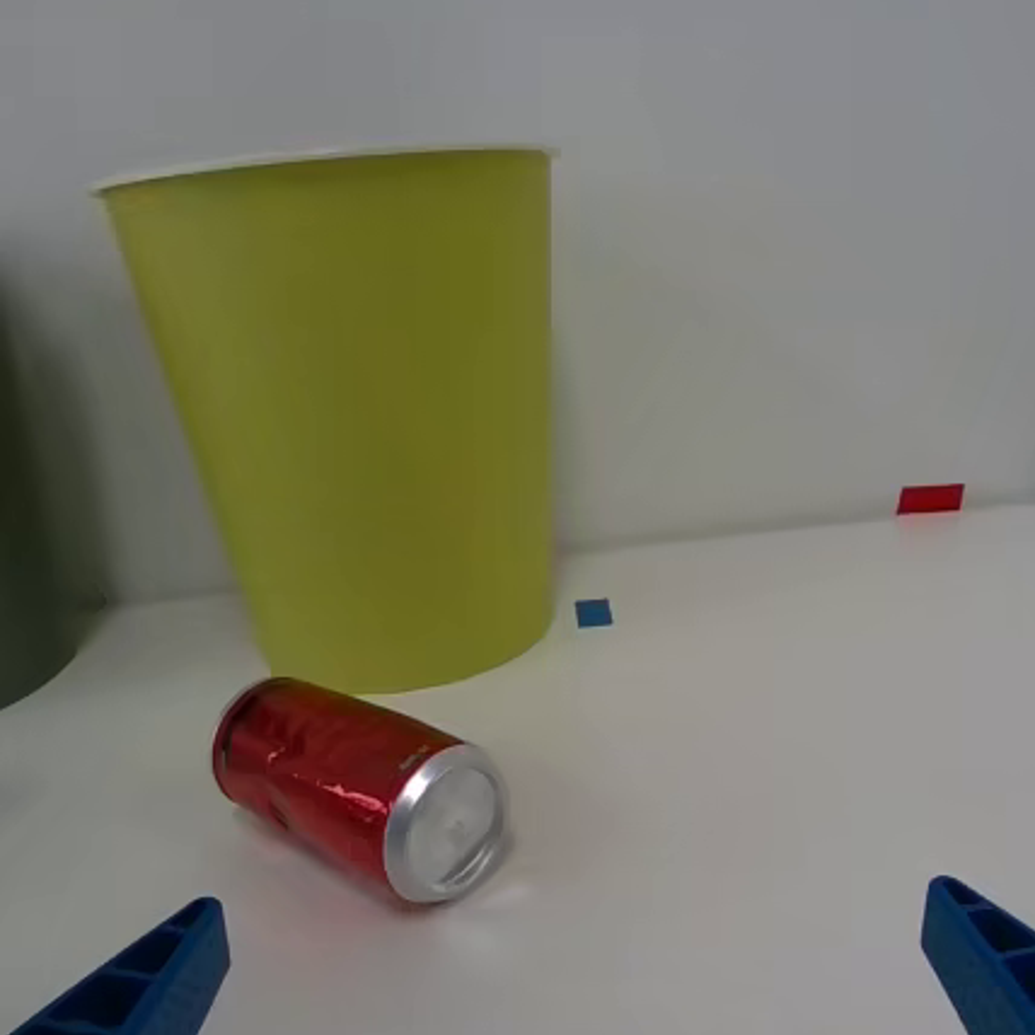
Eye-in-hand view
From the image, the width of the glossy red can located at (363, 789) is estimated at 0.055 m.
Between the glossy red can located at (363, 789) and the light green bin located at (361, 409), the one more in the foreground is the glossy red can.
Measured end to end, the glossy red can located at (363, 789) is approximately 0.112 m.
